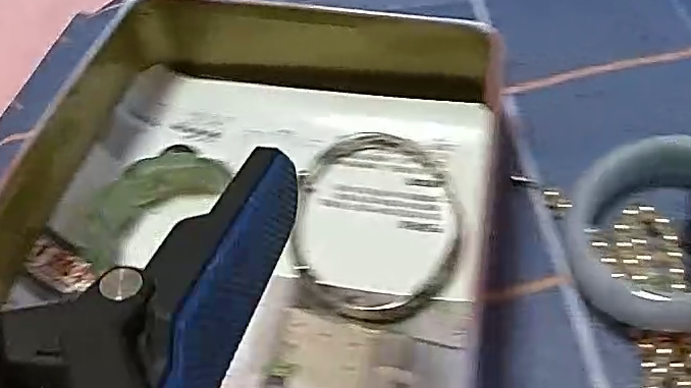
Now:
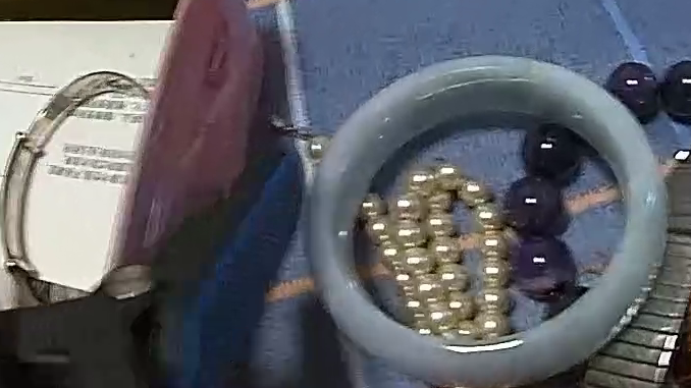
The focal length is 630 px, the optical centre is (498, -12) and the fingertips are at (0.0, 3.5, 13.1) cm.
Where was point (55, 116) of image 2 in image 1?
[325, 163]
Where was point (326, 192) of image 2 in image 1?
[570, 222]
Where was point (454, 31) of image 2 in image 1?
[636, 122]
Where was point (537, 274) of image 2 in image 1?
out of view
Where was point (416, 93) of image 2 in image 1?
[631, 157]
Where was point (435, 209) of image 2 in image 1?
[636, 234]
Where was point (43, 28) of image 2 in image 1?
[293, 93]
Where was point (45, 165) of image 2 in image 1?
[315, 198]
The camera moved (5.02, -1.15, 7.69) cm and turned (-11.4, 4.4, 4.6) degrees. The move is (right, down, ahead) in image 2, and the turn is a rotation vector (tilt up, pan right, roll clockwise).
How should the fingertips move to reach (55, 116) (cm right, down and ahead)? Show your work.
In image 1: (325, 163)
Lens distortion: too large to triangulate
Depth by eye: about 14.6 cm
Right of the camera: about -12.8 cm
Down from the camera: about 3.7 cm
From the fingertips = (right, down, depth) - fingertips = (-12.8, 3.7, 14.6) - (0.0, 3.5, 13.1) = (-12.8, 0.2, 1.5) cm
Between the fingers? no
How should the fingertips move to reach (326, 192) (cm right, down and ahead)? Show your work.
In image 1: (570, 222)
Lens distortion: too large to triangulate
Depth by eye: about 12.1 cm
Right of the camera: about -3.5 cm
Down from the camera: about 4.2 cm
From the fingertips = (right, down, depth) - fingertips = (-3.5, 4.2, 12.1) - (0.0, 3.5, 13.1) = (-3.5, 0.7, -1.0) cm
Between the fingers? maybe
